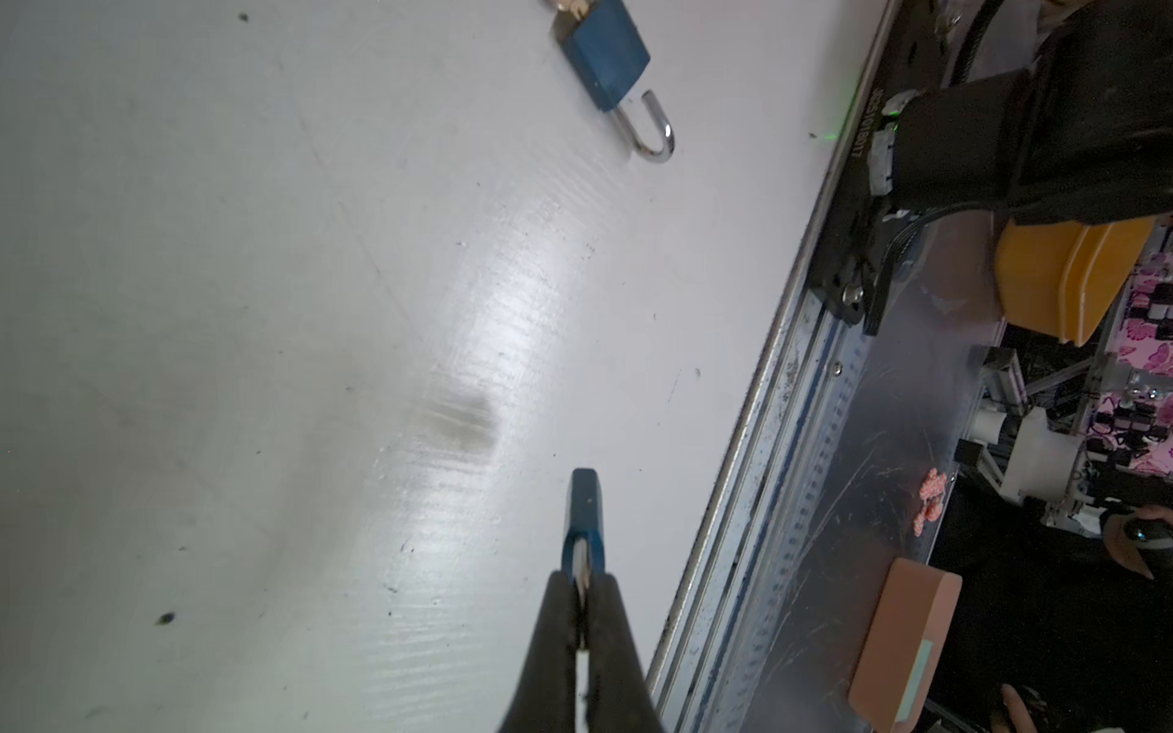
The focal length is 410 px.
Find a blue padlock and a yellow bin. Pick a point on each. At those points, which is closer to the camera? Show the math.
Blue padlock: pixel (605, 49), depth ≈ 13.6 cm
Yellow bin: pixel (1060, 266), depth ≈ 41.7 cm
Depths: 13.6 < 41.7
Closer to the camera: blue padlock
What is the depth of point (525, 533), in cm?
16.4
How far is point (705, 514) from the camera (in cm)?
24.2
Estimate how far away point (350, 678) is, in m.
0.13
